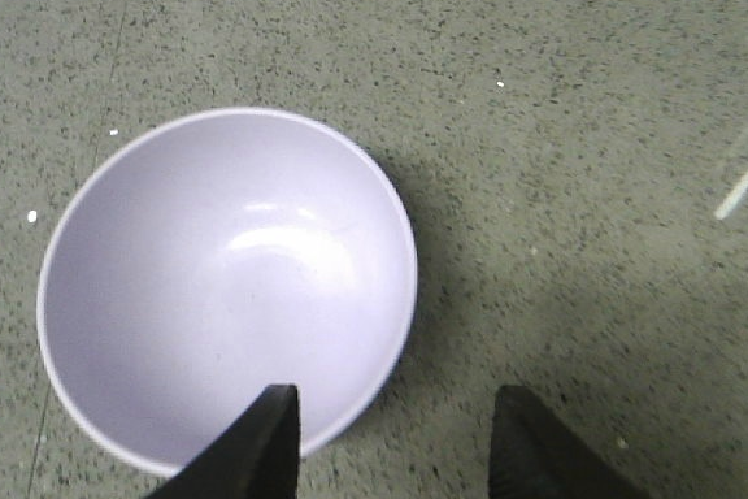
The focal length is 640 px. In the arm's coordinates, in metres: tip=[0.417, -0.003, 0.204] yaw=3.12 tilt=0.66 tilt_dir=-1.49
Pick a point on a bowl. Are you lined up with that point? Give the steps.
Bowl: at (234, 259)
Going straight down, the gripper lands at: (420, 450)
Gap right in the image: about -0.081 m
Gap up in the image: about 0.078 m
Image right, in the arm's axes = (cos(yaw), sin(yaw)) = (cos(3.12), sin(3.12)) = (-1.000, 0.022)
Image up, in the arm's axes = (-sin(yaw), cos(yaw)) = (-0.022, -1.000)
Move = gap right * image right + gap up * image up = -0.081 * (-1.000, 0.022) + 0.078 * (-0.022, -1.000) = (0.079, -0.080) m
Goal = tip + move = (0.417, -0.003) + (0.079, -0.080) = (0.496, -0.083) m
Length of the move = sqrt(0.079^2 + (-0.080)^2) = 0.112 m
Lined up (within 0.02 m)? 0.112 >= 0.02, so no
